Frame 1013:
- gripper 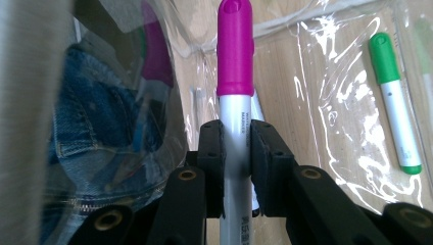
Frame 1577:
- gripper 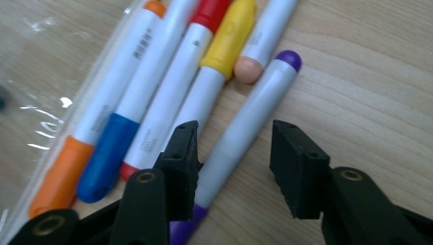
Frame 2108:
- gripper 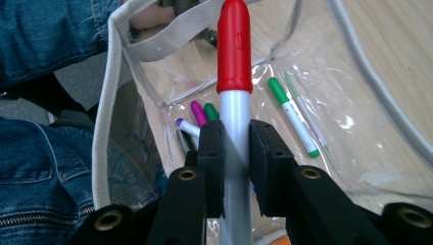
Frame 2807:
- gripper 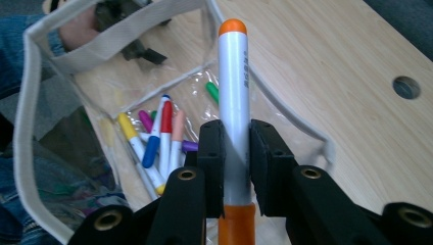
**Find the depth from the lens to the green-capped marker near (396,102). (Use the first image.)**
202 millimeters.

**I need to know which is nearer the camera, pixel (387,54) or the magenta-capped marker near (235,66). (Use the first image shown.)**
The magenta-capped marker near (235,66).

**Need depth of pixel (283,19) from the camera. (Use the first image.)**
224 millimeters.

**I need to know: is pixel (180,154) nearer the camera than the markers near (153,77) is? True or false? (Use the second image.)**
True.

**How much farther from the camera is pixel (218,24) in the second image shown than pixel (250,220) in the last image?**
25 millimeters.

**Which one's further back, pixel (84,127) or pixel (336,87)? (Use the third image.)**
Pixel (84,127).

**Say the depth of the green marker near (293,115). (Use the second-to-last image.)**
326 millimeters.

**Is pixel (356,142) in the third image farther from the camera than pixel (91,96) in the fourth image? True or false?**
False.

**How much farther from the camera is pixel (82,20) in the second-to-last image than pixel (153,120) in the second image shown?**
211 millimeters.

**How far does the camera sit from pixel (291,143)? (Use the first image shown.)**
230 millimeters.

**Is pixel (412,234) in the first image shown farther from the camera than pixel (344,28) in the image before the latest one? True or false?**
False.

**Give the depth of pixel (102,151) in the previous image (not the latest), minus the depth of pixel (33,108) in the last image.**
-26 millimeters.

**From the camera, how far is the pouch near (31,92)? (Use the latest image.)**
165 millimeters.

